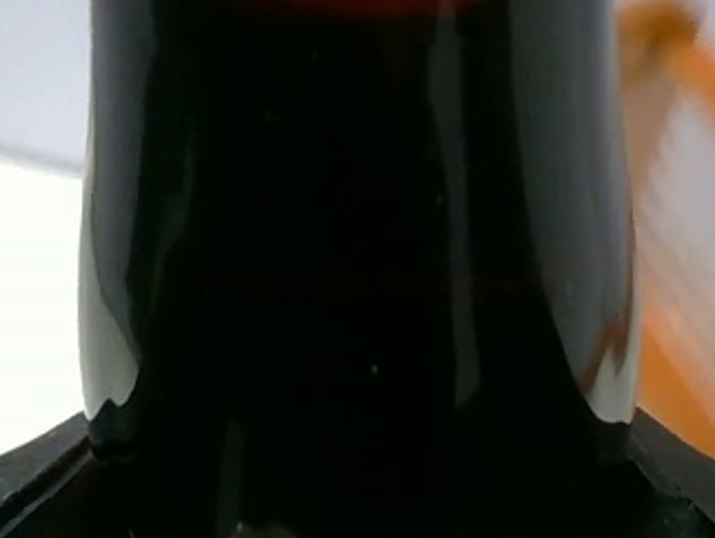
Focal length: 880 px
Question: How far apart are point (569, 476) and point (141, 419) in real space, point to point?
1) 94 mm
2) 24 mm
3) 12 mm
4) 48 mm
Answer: 4) 48 mm

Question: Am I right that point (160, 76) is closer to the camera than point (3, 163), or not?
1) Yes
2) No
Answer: 1) Yes

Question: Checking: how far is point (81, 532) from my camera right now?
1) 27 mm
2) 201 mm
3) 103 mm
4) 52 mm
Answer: 3) 103 mm

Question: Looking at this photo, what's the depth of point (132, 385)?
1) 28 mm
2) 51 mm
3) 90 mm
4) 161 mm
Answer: 3) 90 mm

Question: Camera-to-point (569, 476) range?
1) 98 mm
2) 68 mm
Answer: 1) 98 mm

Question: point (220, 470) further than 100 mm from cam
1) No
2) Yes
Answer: 1) No

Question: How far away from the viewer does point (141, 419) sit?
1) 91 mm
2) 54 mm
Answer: 1) 91 mm

